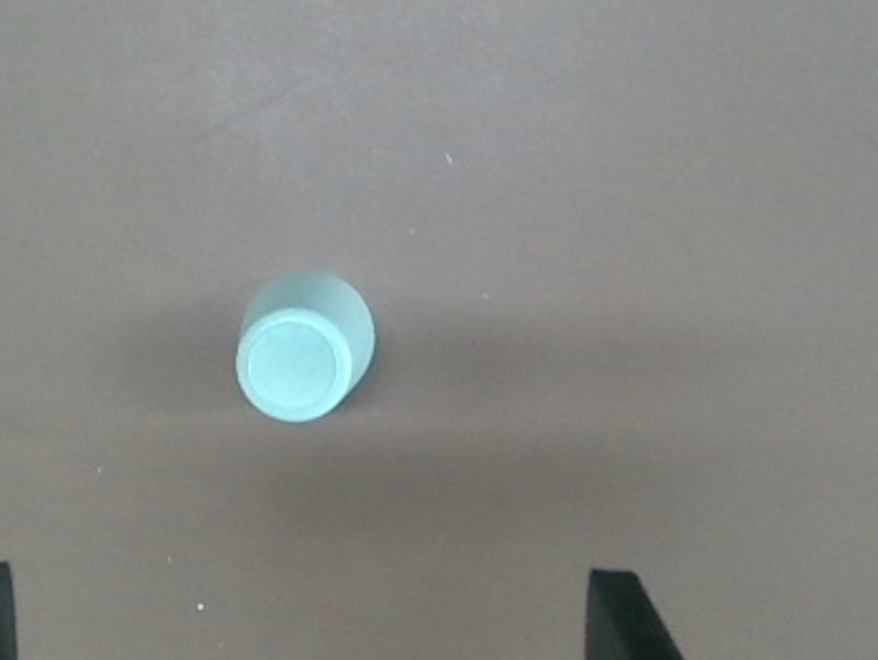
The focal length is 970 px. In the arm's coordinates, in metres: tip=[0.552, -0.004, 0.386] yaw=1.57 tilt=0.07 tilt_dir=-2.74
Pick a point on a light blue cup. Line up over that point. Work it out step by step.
Light blue cup: at (304, 355)
Where the gripper would land: (367, 310)
Error right in the image ≈ -0.029 m
Error up in the image ≈ -0.012 m
Image right, in the arm's axes = (cos(yaw), sin(yaw)) = (cos(1.57), sin(1.57)) = (0.001, 1.000)
Image up, in the arm's axes = (-sin(yaw), cos(yaw)) = (-1.000, 0.001)
Move = error right · image right + error up · image up = -0.029 · (0.001, 1.000) + (-0.012) · (-1.000, 0.001) = (0.012, -0.029) m
Target = tip + move = (0.552, -0.004) + (0.012, -0.029) = (0.564, -0.033) m
Distance to move = √(0.012² + (-0.029)²) = 0.031 m
Lined up before the move (within 0.02 m)? 0.031 ≥ 0.02, so no
